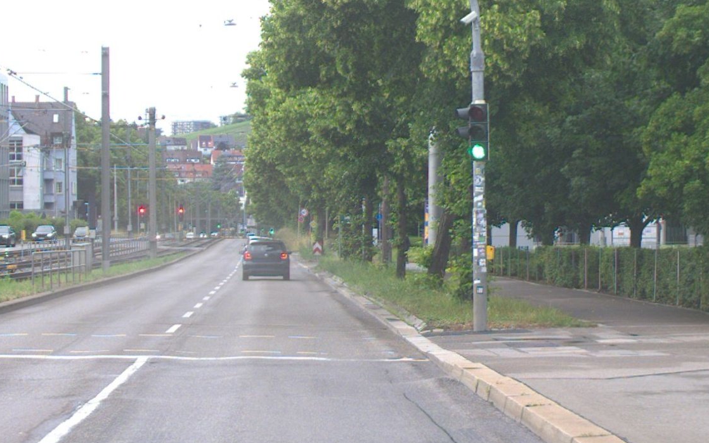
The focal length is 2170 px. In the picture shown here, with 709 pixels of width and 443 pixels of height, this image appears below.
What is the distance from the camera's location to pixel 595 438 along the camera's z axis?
13709 millimetres

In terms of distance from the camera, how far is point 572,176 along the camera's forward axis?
58.5m

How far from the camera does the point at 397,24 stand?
3733 cm

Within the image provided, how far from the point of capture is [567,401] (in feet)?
55.1

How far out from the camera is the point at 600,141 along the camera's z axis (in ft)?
167

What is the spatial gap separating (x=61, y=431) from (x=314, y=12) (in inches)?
929

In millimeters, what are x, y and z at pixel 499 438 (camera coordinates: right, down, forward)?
(1016, 1510, 15280)

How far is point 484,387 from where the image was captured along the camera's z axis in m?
20.3

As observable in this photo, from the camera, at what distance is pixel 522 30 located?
34.0 metres

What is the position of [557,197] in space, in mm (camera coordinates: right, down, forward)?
(5553, -659, 59782)

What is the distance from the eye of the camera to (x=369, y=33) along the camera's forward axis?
39013 millimetres

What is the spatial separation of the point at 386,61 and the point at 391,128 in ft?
56.7

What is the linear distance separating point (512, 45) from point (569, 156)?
84.8 ft

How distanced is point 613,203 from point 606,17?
2051 centimetres

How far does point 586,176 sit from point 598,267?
270 cm

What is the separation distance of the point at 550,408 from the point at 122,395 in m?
4.90

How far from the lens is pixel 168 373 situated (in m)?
22.5

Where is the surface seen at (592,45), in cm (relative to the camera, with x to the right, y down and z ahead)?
(395, -291, 3623)
